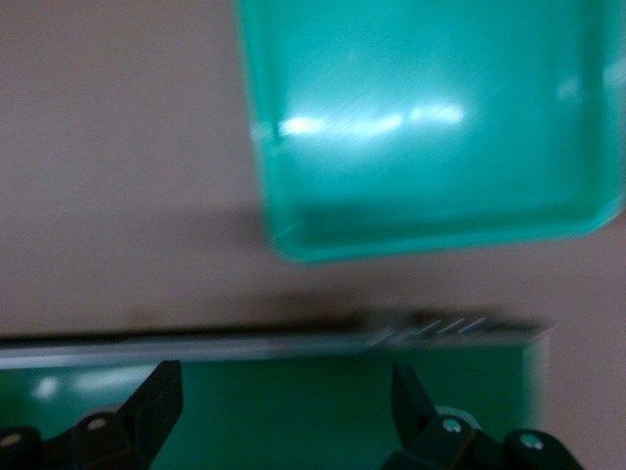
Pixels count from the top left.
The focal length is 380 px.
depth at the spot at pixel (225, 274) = 31.7 centimetres.
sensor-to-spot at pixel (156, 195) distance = 30.8 centimetres.
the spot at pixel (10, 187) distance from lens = 31.6 centimetres.
